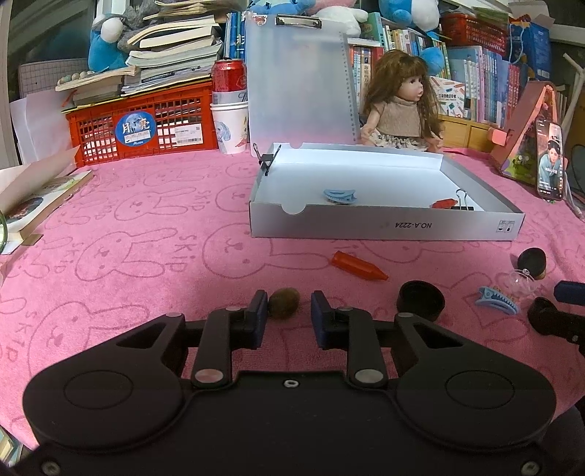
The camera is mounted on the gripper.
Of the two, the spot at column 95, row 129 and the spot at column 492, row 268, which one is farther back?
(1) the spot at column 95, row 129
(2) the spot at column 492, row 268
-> 1
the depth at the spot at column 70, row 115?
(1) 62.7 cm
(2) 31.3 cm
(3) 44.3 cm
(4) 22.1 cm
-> 3
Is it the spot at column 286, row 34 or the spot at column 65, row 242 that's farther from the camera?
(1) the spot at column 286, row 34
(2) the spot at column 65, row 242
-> 1
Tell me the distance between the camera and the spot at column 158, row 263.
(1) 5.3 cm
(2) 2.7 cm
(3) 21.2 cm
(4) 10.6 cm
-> 3
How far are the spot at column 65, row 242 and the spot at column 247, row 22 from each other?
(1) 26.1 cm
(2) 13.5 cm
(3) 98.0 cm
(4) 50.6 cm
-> 4
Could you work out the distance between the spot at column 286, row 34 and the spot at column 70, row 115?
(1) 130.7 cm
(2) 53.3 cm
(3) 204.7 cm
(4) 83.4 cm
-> 2
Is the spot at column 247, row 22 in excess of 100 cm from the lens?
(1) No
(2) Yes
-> 1
